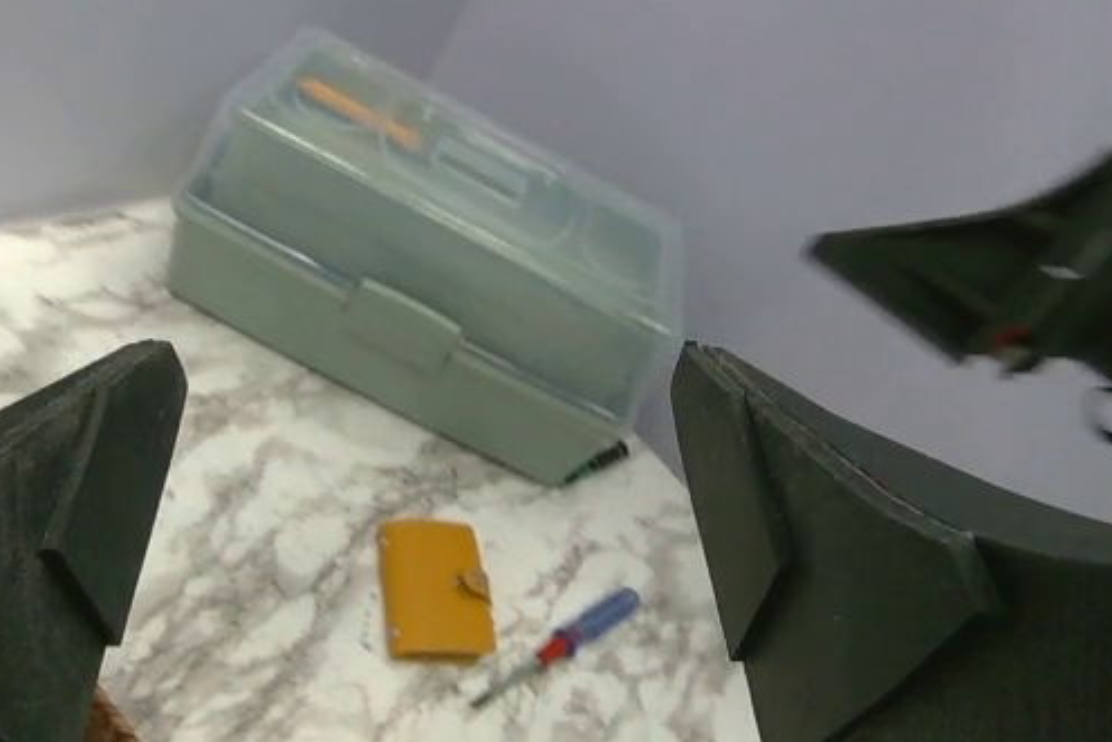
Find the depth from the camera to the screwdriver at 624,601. 72.4 cm.
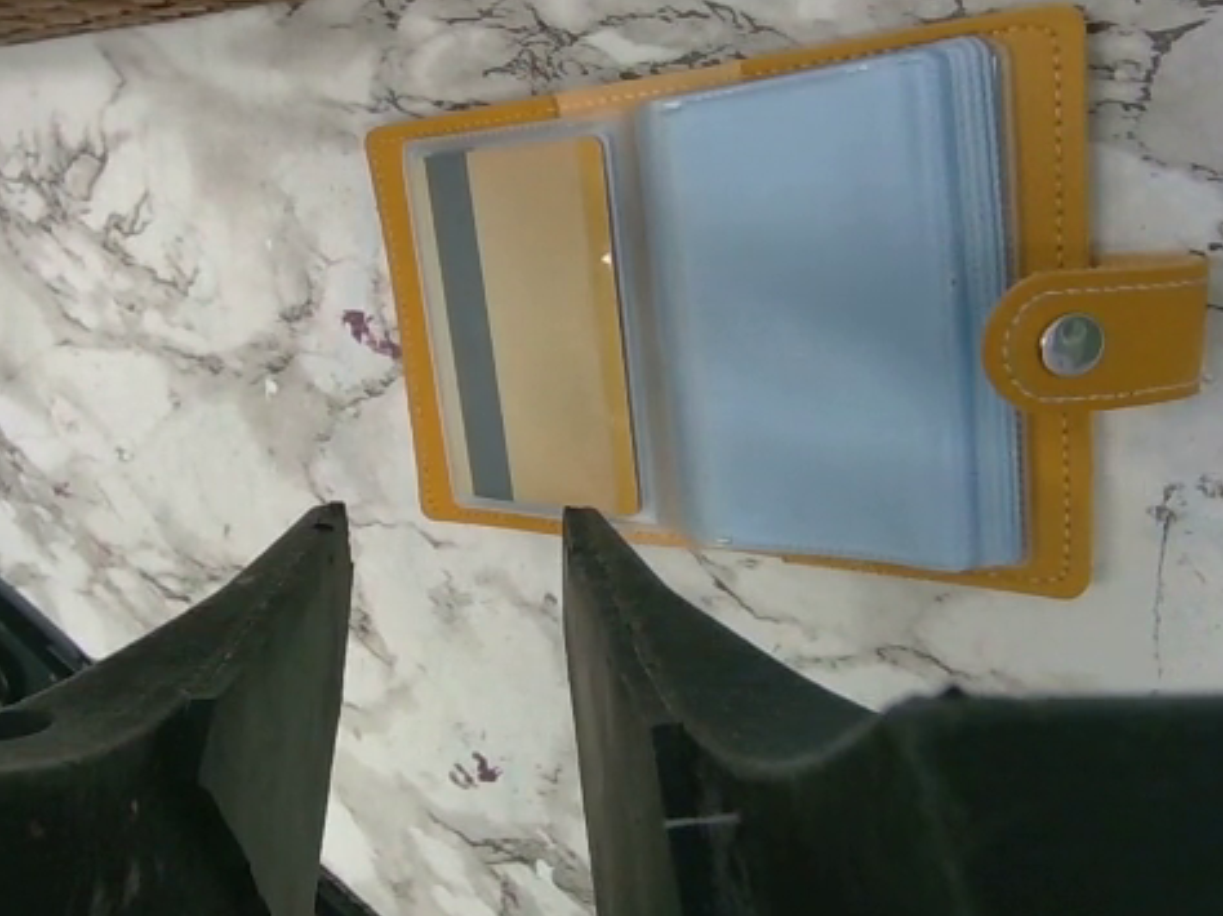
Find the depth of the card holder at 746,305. 19.8 cm.
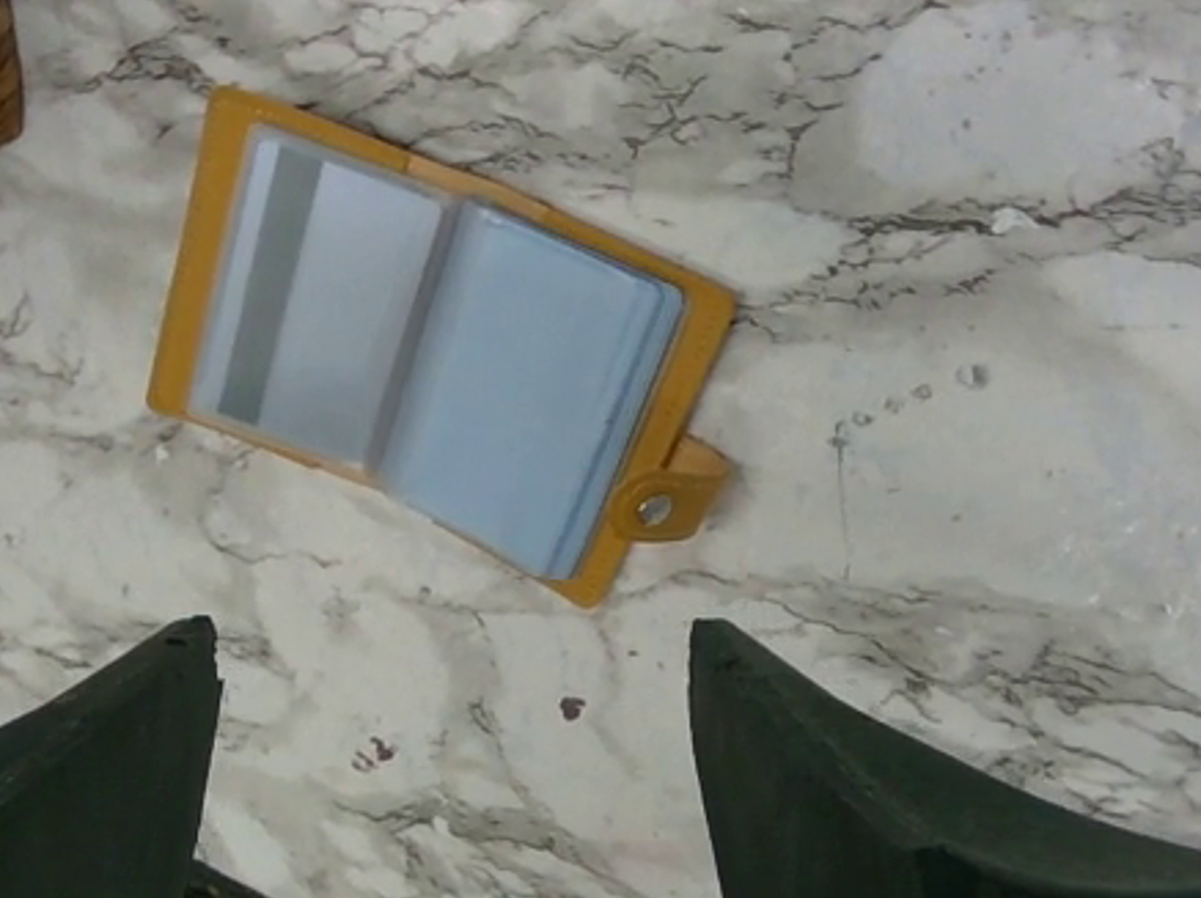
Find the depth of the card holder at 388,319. 31.5 cm.
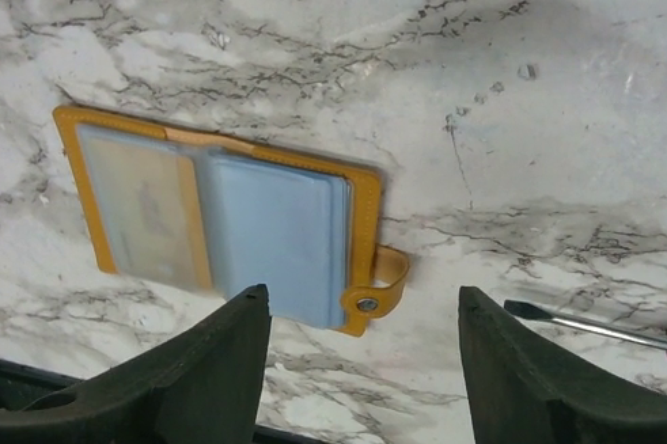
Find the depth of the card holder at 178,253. 27.8 cm.
